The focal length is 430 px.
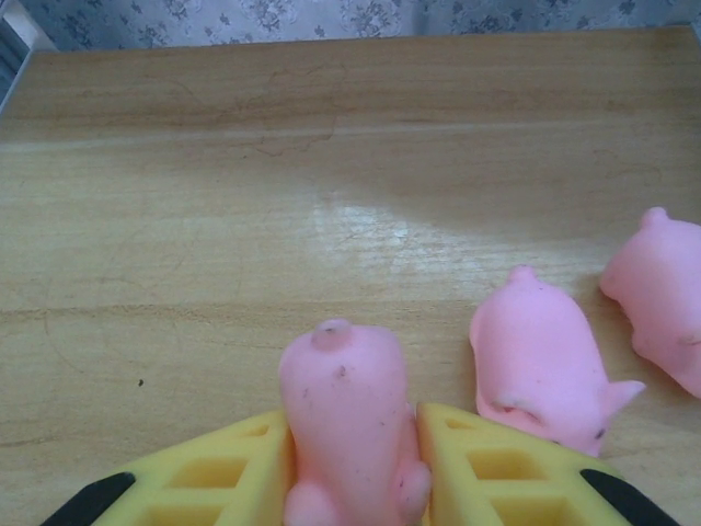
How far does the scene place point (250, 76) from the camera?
0.18 meters

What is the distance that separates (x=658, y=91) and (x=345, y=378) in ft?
0.57

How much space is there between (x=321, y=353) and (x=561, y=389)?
0.05m

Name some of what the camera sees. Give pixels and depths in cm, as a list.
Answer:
- small pink plastic pig [345, 384]: 7.6 cm
- shelf [219, 164]: 15.9 cm

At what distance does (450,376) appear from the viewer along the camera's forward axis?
12.1 cm

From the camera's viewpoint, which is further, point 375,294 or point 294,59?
point 294,59

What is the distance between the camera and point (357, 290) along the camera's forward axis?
0.13 metres

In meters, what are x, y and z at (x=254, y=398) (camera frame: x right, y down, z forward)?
(-0.028, 0.038, 0.122)

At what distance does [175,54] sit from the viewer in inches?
7.38

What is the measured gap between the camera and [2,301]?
13.9 centimetres

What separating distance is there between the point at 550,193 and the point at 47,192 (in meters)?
0.18

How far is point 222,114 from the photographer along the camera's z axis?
170 millimetres

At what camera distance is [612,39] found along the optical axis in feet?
0.58

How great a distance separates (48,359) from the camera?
13.0 centimetres

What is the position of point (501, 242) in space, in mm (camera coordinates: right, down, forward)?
(49, -7, 139)

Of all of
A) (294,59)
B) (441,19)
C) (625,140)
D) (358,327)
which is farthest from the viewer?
(441,19)

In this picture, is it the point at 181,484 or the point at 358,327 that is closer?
the point at 181,484
